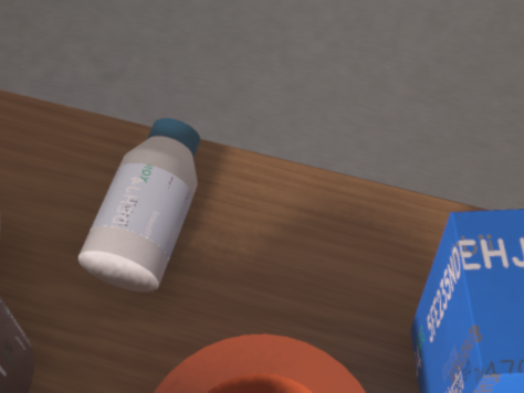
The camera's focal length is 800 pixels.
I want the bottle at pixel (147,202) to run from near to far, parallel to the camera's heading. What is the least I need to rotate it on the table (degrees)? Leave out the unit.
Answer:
19
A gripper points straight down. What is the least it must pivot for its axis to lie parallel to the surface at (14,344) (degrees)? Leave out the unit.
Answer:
1
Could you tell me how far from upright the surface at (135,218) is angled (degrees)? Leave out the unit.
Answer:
78
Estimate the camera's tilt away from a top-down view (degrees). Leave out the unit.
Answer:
30
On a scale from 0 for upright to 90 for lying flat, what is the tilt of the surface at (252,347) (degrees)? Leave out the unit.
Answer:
90
